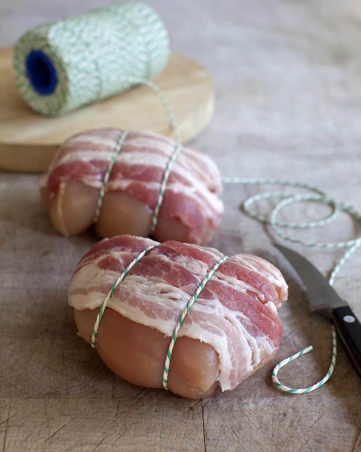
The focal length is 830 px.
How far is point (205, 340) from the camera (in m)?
0.43
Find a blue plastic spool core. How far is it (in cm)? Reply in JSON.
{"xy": [41, 73], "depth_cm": 67.4}
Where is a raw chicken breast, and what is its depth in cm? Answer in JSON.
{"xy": [160, 302], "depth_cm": 44.5}
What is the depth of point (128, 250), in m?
0.48
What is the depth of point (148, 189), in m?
0.54
